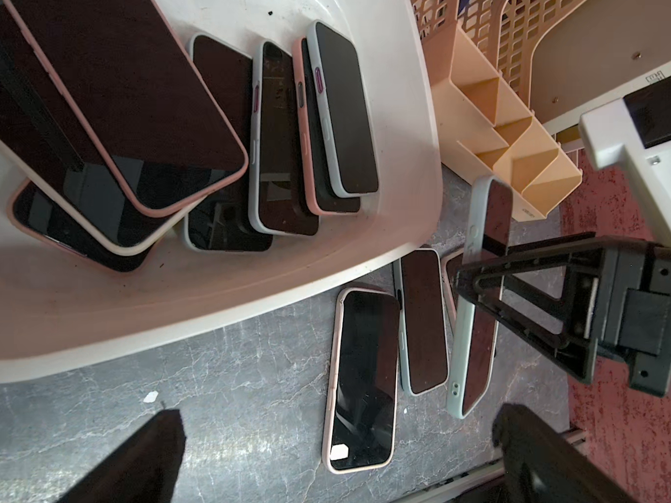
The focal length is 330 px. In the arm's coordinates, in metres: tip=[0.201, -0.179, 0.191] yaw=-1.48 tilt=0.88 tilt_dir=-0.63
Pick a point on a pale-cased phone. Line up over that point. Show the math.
Pale-cased phone: at (479, 347)
Spot straight below the gripper: (186, 344)
Gap right in the picture ≈ 0.156 m
Gap up in the picture ≈ -0.003 m
Picture right, in the arm's axes = (cos(yaw), sin(yaw)) = (cos(-1.48), sin(-1.48)) = (0.091, -0.996)
Picture up, in the arm's axes = (-sin(yaw), cos(yaw)) = (0.996, 0.091)
Move = gap right * picture right + gap up * picture up = 0.156 * (0.091, -0.996) + (-0.003) * (0.996, 0.091) = (0.011, -0.156) m
New position = tip + move = (0.201, -0.179) + (0.011, -0.156) = (0.212, -0.335) m
Length of the move = sqrt(0.011^2 + (-0.156)^2) = 0.156 m
Already lined up (within 0.02 m)? 0.156 >= 0.02, so no
